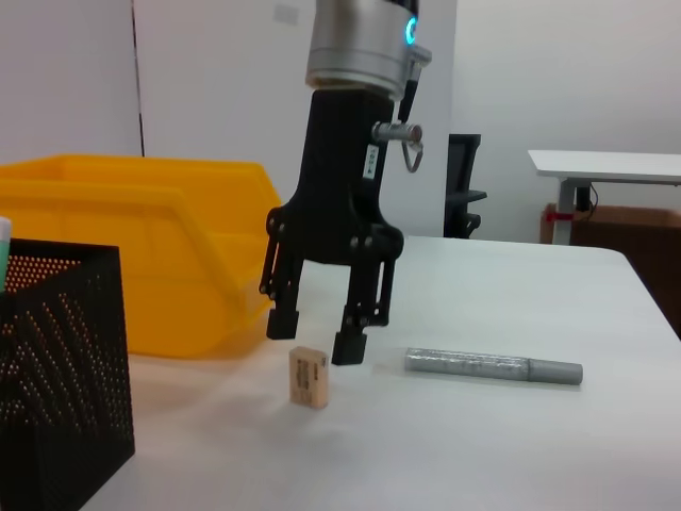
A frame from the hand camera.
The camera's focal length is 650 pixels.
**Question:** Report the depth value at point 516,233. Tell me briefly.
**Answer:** Maybe 2.758 metres.

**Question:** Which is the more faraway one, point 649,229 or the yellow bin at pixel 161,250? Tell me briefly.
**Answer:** Point 649,229 is further away.

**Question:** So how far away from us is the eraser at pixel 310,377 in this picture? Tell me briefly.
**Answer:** That's 0.375 metres.

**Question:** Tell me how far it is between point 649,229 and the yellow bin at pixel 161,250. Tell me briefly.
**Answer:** ~2.171 metres

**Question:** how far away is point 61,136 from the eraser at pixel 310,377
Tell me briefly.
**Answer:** ~0.483 metres

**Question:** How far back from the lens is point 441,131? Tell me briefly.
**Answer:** Depth: 0.796 metres.

